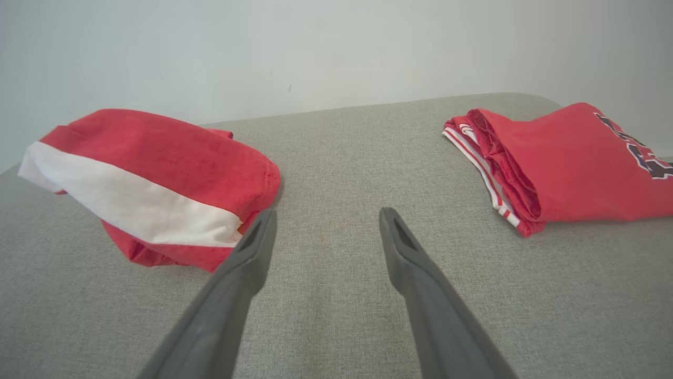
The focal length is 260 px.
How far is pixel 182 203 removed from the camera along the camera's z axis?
18.3 cm

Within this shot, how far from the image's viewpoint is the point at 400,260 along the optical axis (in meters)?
0.083

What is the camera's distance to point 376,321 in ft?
0.589

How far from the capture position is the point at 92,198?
148 millimetres

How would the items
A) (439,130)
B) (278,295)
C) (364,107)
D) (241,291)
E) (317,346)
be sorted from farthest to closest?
(364,107) > (439,130) > (278,295) > (317,346) > (241,291)

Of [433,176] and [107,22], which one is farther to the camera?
[107,22]

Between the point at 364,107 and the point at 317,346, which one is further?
the point at 364,107

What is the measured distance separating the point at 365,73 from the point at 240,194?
1.517 feet

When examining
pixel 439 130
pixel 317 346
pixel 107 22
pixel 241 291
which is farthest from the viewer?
pixel 107 22

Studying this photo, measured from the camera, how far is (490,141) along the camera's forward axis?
260mm

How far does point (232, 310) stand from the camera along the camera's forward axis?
0.218ft

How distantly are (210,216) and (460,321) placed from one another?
0.184 m

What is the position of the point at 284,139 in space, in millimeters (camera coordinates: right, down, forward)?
(-77, -98, 362)

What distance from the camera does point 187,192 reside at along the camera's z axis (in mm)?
190

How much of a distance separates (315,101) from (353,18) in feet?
0.588

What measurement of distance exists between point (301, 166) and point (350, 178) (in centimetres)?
6.4

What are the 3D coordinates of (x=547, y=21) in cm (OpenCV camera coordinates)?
(41.2, -36.8, 48.1)

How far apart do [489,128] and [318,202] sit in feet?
0.639

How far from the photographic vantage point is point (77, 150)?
0.155 meters

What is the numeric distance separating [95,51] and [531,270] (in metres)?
0.853

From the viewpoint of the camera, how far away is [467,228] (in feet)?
0.724

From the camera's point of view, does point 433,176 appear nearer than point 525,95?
Yes

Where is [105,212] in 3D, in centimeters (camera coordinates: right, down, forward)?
(-14.1, 0.2, 15.1)
